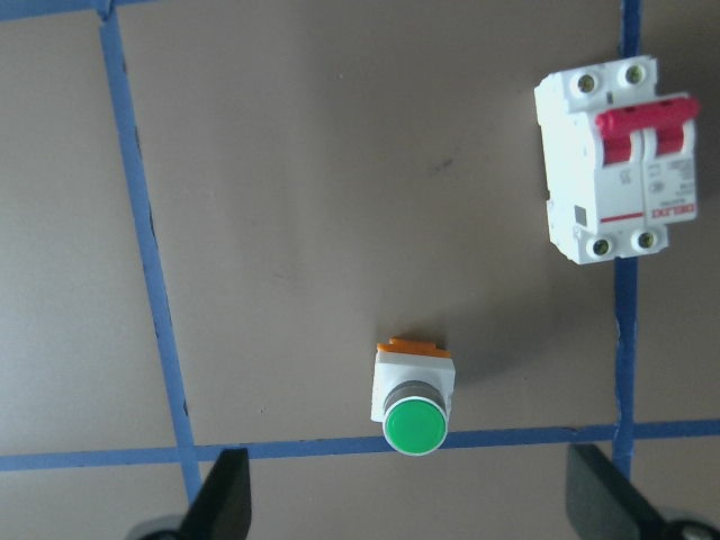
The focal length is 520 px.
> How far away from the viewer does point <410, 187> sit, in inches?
9.9 in
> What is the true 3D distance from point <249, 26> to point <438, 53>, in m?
0.088 m
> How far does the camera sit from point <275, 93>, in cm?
24.7 cm
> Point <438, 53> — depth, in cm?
23.8 cm
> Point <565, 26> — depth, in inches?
9.1 in
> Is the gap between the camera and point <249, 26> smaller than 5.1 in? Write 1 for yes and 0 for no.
0
